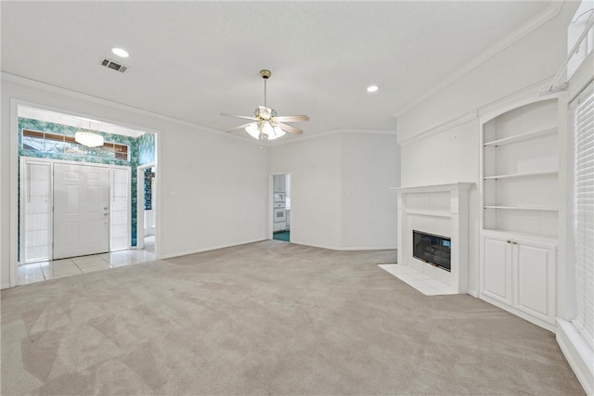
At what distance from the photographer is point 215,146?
6.03 meters

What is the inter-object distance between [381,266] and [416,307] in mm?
1640

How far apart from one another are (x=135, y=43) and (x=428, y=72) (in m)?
3.58

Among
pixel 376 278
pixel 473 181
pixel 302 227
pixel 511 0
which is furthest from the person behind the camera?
pixel 302 227

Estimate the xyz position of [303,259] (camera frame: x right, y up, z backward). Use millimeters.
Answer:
(144, -1264, -5035)

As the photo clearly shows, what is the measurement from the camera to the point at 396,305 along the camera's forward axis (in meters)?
2.83

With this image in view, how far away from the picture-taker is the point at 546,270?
2291mm

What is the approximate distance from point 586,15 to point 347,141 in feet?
13.7

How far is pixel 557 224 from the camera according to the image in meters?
2.33

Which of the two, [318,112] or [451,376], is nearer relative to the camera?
[451,376]

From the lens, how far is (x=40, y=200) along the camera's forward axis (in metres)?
4.93

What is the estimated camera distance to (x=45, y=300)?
297cm

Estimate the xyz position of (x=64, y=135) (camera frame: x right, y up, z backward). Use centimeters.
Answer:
(-497, 133, -522)

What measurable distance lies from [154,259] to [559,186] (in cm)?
610

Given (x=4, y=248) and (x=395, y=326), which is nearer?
(x=395, y=326)

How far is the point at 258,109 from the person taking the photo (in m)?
3.03

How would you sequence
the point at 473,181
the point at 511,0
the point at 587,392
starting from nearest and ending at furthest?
the point at 587,392
the point at 511,0
the point at 473,181

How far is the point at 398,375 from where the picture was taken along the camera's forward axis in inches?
67.8

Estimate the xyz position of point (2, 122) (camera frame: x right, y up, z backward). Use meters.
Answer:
(-4.03, 1.03, -3.34)

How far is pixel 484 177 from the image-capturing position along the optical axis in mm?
2947

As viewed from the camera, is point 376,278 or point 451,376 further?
point 376,278

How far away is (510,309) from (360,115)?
3862 millimetres

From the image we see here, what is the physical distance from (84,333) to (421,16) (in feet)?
14.1
